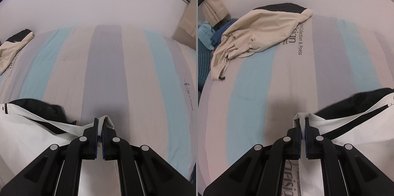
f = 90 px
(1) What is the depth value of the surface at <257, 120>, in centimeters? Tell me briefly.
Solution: I'd estimate 24.5 cm.
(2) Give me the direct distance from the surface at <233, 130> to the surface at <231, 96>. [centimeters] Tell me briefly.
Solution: Straight line: 11.6 cm.
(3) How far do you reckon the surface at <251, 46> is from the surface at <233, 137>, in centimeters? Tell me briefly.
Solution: approx 34.4 cm
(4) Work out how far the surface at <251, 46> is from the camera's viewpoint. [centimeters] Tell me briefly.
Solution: I'd say 31.2 cm.
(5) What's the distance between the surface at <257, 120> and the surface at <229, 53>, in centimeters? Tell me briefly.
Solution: They're about 34.3 cm apart.
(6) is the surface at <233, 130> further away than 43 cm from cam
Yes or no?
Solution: no
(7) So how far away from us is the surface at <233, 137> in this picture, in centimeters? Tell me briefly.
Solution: I'd say 22.8 cm.
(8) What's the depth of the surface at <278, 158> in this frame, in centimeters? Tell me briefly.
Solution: Close to 5.4 cm.
